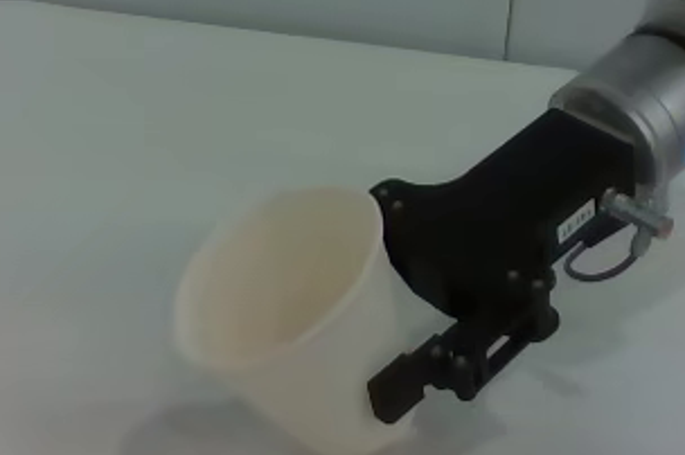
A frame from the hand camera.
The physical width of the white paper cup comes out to 7 cm.
